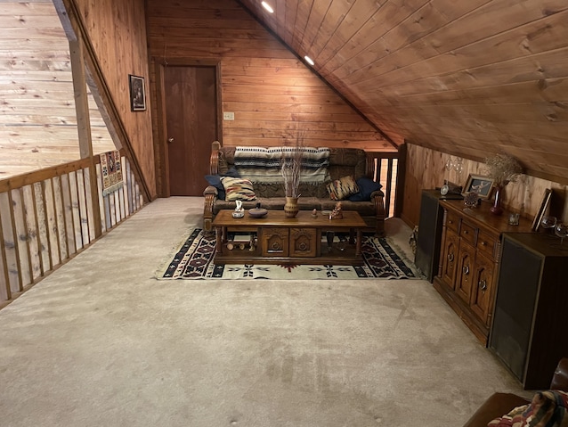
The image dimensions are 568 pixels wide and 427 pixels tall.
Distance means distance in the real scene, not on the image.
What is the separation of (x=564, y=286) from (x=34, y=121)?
517cm

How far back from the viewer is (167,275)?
3511mm

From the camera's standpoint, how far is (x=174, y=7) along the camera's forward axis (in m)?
5.94

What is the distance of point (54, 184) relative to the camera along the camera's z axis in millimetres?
3676

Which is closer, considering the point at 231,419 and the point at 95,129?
the point at 231,419

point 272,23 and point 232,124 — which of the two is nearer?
point 272,23

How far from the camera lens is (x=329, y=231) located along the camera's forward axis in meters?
3.99

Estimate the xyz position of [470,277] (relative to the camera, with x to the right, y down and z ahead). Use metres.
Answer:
(1.24, 0.43, 2.79)

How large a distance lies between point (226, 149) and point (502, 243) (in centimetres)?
367

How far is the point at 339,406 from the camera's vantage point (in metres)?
2.00

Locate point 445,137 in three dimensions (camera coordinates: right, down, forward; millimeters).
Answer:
(1407, -659, 3657)

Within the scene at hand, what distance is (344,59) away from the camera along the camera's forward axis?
3802 millimetres

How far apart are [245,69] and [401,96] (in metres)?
3.31

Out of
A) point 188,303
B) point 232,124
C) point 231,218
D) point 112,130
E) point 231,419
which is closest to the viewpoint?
point 231,419

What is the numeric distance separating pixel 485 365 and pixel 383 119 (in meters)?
3.41

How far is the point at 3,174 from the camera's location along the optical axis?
205 inches

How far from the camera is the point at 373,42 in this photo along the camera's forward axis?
2.70 m

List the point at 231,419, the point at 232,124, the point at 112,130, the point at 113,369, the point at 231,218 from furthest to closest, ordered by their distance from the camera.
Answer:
the point at 232,124 → the point at 112,130 → the point at 231,218 → the point at 113,369 → the point at 231,419

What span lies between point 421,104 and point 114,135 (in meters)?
3.56

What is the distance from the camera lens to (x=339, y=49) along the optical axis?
3587mm

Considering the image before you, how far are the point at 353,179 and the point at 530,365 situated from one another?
10.8 feet

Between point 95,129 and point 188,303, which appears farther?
point 95,129

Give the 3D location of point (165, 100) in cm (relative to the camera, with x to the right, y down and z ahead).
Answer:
(-180, -171, 635)
